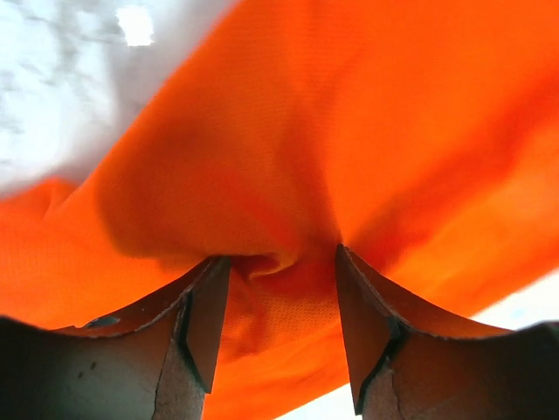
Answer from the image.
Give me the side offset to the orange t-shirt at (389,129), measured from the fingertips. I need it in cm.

right by 4.1 cm

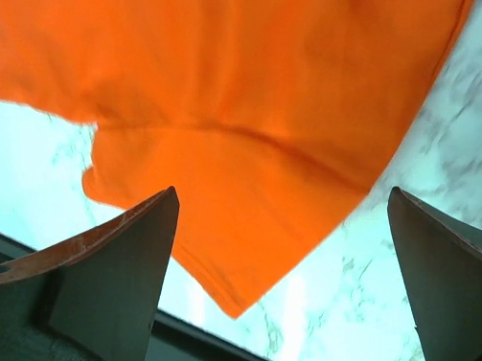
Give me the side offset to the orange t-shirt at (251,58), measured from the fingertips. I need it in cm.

left by 1.6 cm

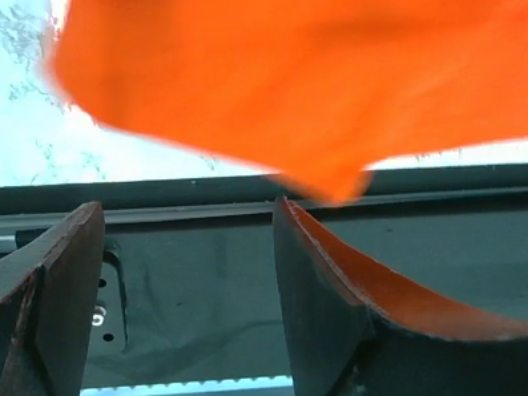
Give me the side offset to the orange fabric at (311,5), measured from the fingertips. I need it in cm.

right by 5.3 cm

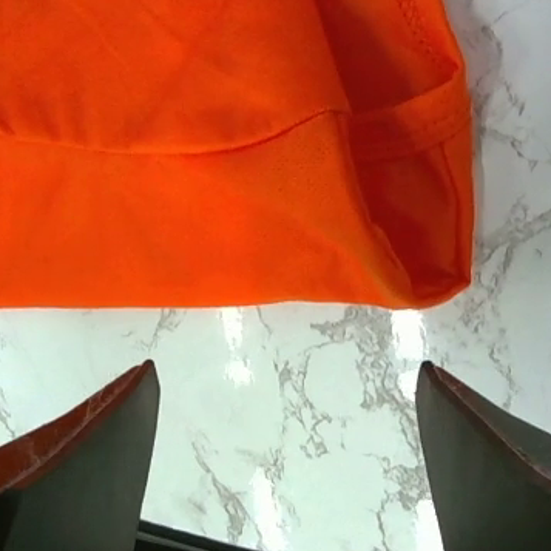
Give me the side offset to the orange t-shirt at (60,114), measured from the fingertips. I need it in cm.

left by 9.0 cm

